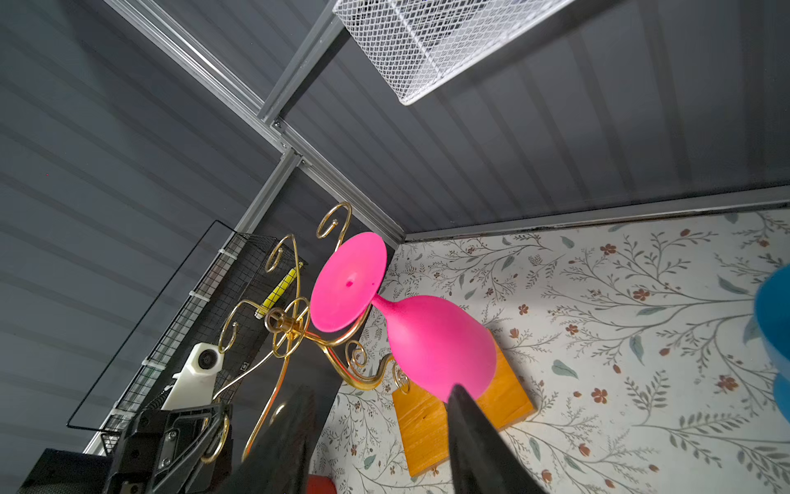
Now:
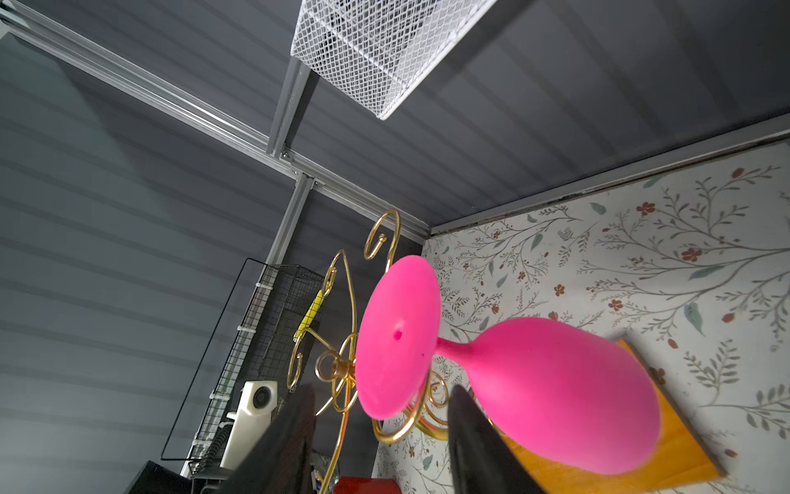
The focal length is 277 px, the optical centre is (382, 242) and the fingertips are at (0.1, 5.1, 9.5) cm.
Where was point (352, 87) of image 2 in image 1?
[385, 57]
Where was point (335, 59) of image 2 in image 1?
[376, 22]
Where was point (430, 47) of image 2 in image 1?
[475, 42]
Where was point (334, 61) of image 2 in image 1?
[374, 24]
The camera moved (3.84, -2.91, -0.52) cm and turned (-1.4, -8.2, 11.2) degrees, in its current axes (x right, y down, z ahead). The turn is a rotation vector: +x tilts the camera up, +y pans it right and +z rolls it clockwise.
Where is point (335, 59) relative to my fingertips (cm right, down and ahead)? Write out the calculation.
In image 1: (376, 22)
Lens distortion: small, but non-square pixels can throw off triangulation
Depth ≈ 24.5 cm
Right of the camera ≈ -4.2 cm
Down from the camera ≈ -15.1 cm
Offset = (right, down, depth) - fingertips = (-4.2, -15.1, 24.5) - (0.1, 5.1, 9.5) = (-4.3, -20.2, 15.0) cm
Between the fingers? no
